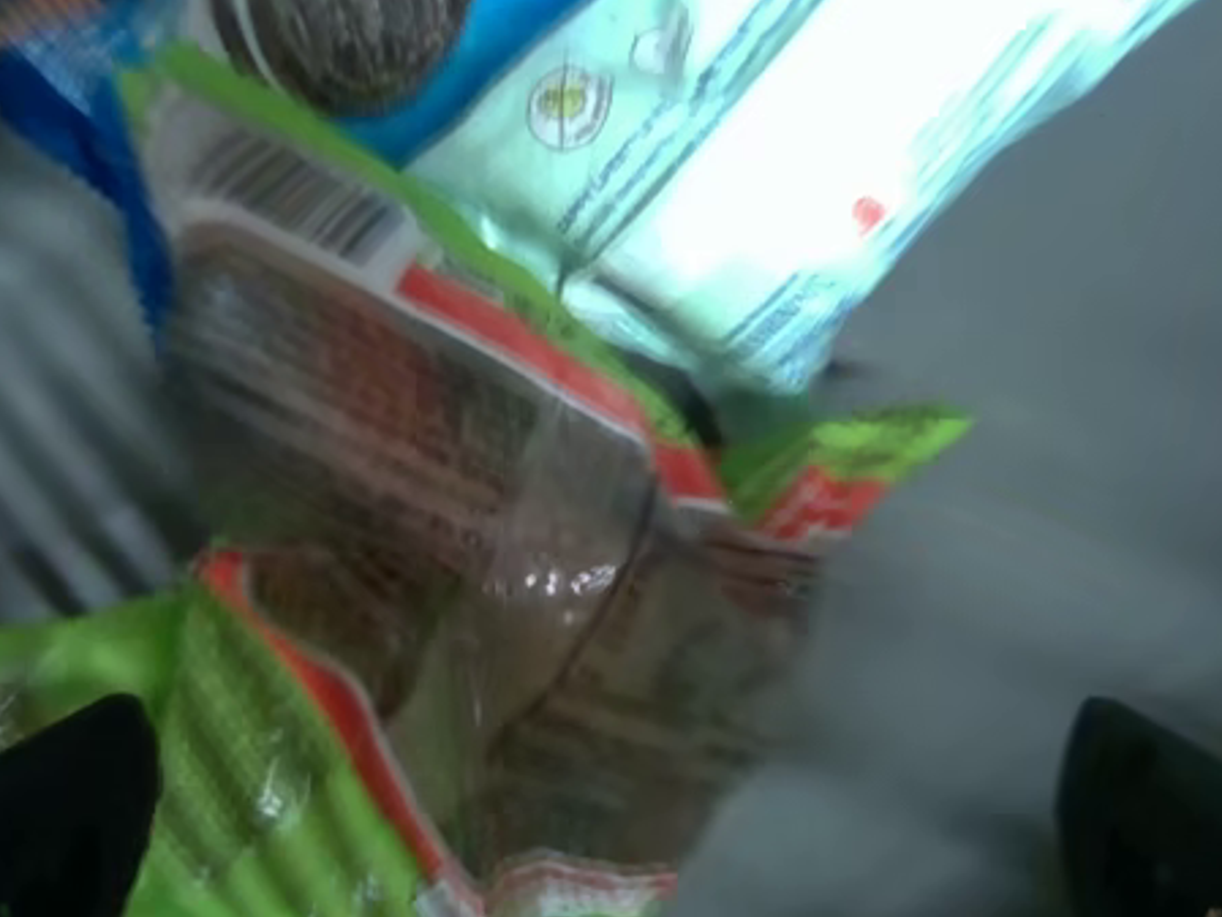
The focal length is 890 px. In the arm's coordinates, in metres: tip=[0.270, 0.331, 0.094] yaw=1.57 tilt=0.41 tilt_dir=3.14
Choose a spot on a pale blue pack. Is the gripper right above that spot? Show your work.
Pale blue pack: at (809, 134)
Where the gripper would land: (589, 591)
Gap right in the picture ≈ 0.032 m
Gap up in the picture ≈ 0.077 m
Picture right, in the arm's axes = (cos(yaw), sin(yaw)) = (cos(1.57), sin(1.57)) = (0.001, 1.000)
Picture up, in the arm's axes = (-sin(yaw), cos(yaw)) = (-1.000, 0.001)
Move = gap right · picture right + gap up · picture up = 0.032 · (0.001, 1.000) + 0.077 · (-1.000, 0.001) = (-0.077, 0.032) m
Target = tip + move = (0.270, 0.331) + (-0.077, 0.032) = (0.193, 0.363) m
Distance to move = √((-0.077)² + 0.032²) = 0.083 m
Lined up (within 0.02 m)? 0.083 ≥ 0.02, so no
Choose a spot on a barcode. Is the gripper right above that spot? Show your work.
Barcode: at (278, 202)
Where the gripper would land: (589, 591)
Gap right in the picture ≈ -0.044 m
Gap up in the picture ≈ 0.064 m
Picture right, in the arm's axes = (cos(yaw), sin(yaw)) = (cos(1.57), sin(1.57)) = (0.001, 1.000)
Picture up, in the arm's axes = (-sin(yaw), cos(yaw)) = (-1.000, 0.001)
Move = gap right · picture right + gap up · picture up = -0.044 · (0.001, 1.000) + 0.064 · (-1.000, 0.001) = (-0.064, -0.044) m
Target = tip + move = (0.270, 0.331) + (-0.064, -0.044) = (0.206, 0.287) m
Distance to move = √((-0.064)² + (-0.044)²) = 0.078 m
Lined up (within 0.02 m)? 0.078 ≥ 0.02, so no
